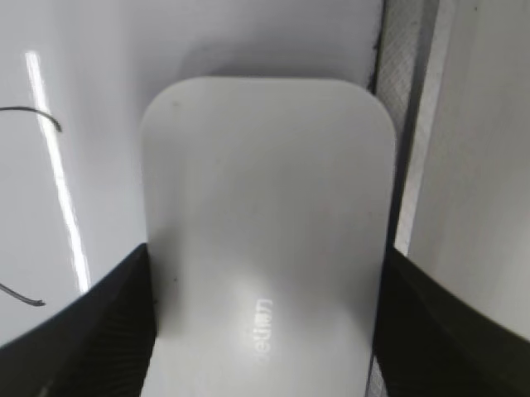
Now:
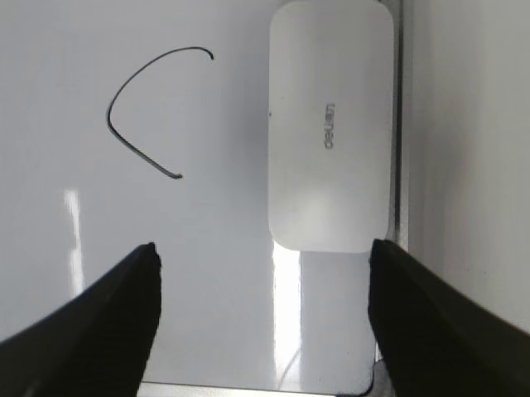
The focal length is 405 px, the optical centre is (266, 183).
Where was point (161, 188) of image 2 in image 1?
[18, 312]
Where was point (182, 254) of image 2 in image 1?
hidden
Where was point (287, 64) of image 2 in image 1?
[184, 209]
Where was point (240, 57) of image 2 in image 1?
[112, 133]
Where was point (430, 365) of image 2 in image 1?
on the gripper
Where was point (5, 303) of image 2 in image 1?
out of view
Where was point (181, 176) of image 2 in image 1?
[43, 303]
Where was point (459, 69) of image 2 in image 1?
[498, 165]
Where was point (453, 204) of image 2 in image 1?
hidden
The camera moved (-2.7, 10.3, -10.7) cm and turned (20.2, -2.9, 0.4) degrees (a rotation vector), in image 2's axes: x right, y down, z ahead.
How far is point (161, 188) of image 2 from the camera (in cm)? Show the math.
Match in image 1: (18, 312)
Lens distortion: small
Corrected for the turn = (18, 312) rotated by (-20.2, 2.9, -0.4) degrees = (1, 492)
Disparity in y = 492 - 188 = 304 px
Pixels from centre = 492 - 183 = 309 px
Depth = (focal length × move down - pixels from centre × move ahead) / disparity = (405 × 10.3 - 309 × (-10.7)) / 304 = (4171.5 - (-3306.3)) / 304 = 7477.8 / 304 = 24.6 cm
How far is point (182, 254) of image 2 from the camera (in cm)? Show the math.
Match in image 1: hidden, so can't triangulate
Depth by eye ≈ 24.8 cm
